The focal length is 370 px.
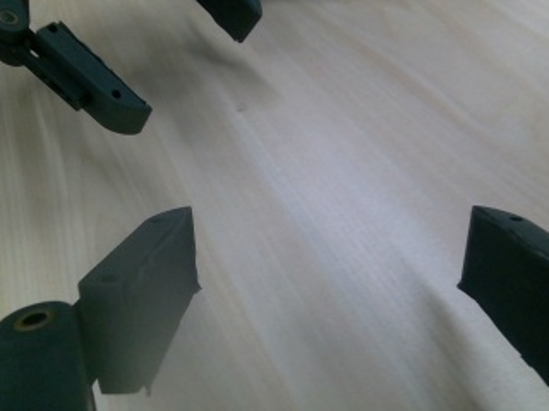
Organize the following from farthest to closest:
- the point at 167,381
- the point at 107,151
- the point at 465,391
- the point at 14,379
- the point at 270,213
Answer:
the point at 107,151, the point at 270,213, the point at 167,381, the point at 465,391, the point at 14,379

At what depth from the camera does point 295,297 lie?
0.447 feet

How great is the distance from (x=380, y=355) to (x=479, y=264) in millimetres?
51

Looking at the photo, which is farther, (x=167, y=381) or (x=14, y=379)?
(x=167, y=381)

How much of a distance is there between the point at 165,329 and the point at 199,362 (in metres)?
0.059

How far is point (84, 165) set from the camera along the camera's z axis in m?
0.193

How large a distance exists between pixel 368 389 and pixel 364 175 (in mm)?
82

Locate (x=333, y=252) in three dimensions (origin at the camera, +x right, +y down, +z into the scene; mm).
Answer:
(23, 18, 141)

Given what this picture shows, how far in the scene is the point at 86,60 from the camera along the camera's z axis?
12.6 centimetres

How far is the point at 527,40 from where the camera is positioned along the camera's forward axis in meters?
0.173

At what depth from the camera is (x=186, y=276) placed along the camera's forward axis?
0.300ft

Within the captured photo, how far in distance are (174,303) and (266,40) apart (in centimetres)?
17.4

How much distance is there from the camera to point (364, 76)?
0.601 feet

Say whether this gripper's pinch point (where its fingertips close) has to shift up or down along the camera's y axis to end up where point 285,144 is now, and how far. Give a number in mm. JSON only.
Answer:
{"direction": "up", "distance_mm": 34}

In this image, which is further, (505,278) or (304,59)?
(304,59)

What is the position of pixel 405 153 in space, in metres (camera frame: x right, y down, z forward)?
(0.056, -0.022, 0.156)

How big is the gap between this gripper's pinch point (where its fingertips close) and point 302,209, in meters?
0.042

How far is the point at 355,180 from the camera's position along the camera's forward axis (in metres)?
0.155

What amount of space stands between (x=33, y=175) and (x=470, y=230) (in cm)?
20.3

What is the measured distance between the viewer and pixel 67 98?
0.133 m

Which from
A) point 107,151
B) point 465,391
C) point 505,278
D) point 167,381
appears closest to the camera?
point 505,278

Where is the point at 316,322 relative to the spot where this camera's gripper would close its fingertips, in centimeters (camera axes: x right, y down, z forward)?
(-0.1, 3.5, 1.9)

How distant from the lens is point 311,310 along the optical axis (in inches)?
5.22

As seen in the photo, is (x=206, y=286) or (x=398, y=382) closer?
(x=398, y=382)

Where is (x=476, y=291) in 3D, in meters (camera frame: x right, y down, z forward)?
(0.050, 0.022, 0.089)

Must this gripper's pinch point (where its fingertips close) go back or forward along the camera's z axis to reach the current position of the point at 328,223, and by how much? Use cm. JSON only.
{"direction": "forward", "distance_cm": 3.6}

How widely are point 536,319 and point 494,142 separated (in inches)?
4.05
